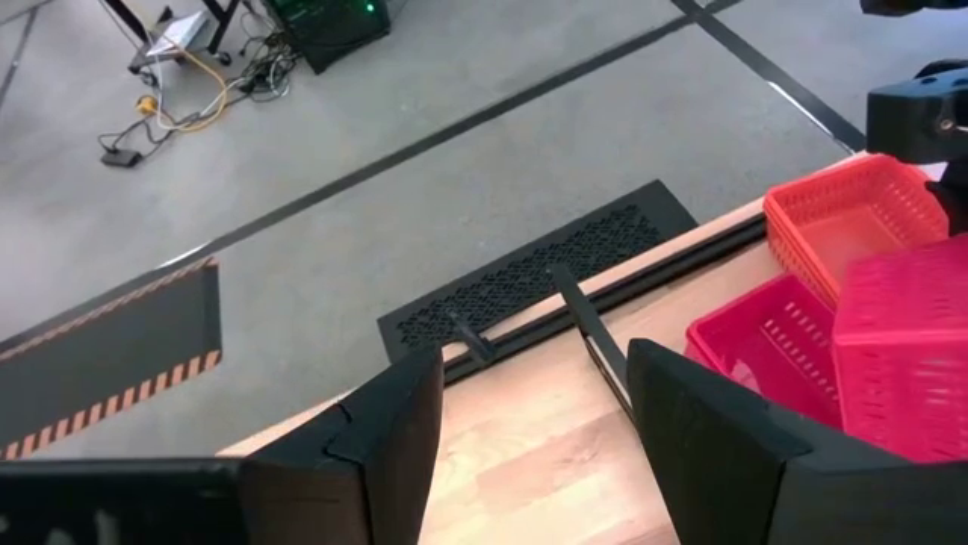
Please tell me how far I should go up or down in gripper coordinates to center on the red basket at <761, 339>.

Move the gripper 12.8 centimeters down.

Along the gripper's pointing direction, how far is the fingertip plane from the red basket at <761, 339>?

25.9 centimeters from the fingertips.

